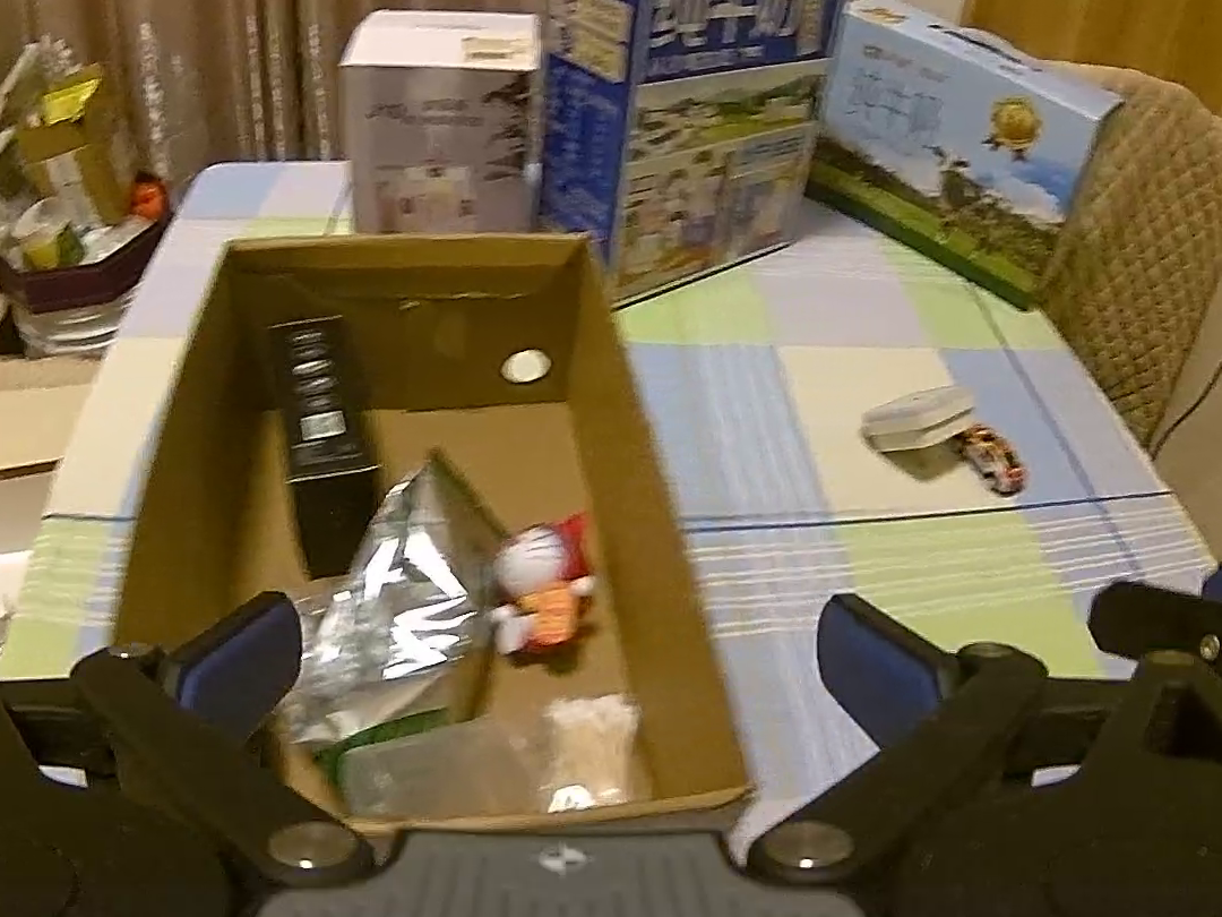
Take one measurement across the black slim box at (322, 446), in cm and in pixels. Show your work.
Physical size ≈ 4.2 cm
Endpoints: (286, 453), (369, 439)
Size in the image = √((369 − 286)² + (453 − 439)²) = 84 px
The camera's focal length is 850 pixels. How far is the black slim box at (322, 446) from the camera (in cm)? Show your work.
Depth = focal length × physical size / size in the image = 850 × 4.2 / 84 = 42.5 cm
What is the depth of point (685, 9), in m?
0.505
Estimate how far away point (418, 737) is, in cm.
32.1
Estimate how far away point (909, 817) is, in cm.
6.2
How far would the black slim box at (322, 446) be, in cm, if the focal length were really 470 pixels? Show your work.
Depth = focal length × physical size / size in the image = 470 × 4.2 / 84 = 23.5 cm
